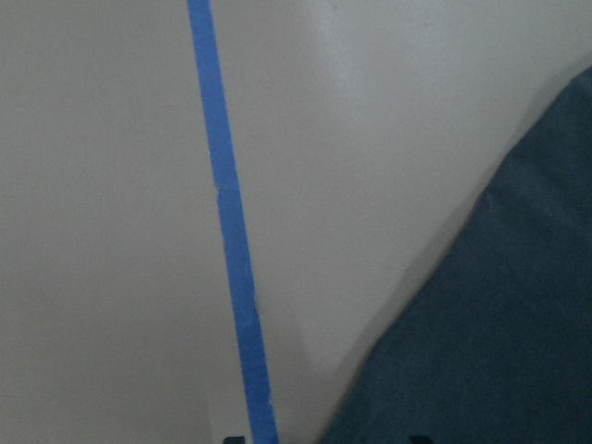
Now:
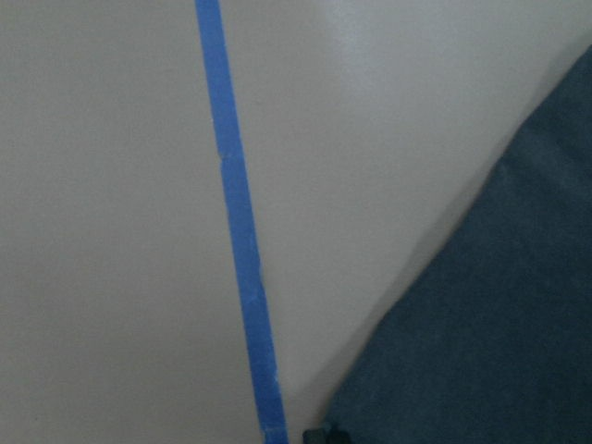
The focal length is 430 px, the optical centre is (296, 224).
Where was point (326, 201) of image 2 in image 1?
[318, 229]
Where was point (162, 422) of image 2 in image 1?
out of view
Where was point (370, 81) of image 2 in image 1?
[360, 114]
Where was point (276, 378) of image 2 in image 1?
[270, 402]
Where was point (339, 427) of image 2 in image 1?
out of view
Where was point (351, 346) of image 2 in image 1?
[343, 370]
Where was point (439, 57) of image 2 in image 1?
[427, 90]
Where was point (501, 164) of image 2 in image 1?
[487, 192]
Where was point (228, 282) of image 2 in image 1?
[224, 309]
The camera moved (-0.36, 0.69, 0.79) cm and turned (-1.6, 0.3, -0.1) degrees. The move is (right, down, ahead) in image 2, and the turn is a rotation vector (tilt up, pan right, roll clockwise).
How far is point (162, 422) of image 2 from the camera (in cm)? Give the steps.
Match in image 1: out of view, so can't triangulate
Depth by eye: about 15.5 cm
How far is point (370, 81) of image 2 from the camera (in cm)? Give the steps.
Match in image 1: (360, 114)
Lens distortion: small
Corrected for the turn = (360, 114) rotated by (1.6, -0.3, 0.1) degrees = (358, 101)
Parallax in y = 101 - 81 = 20 px
Pixels from centre = 101 - 224 = -123 px
Depth = (focal length * move down - pixels from centre * move ahead) / parallax = (430 * 0.69 - (-123) * 0.79) / 20 = (296.7 - (-97.17)) / 20 = 393.87 / 20 = 19.7 cm
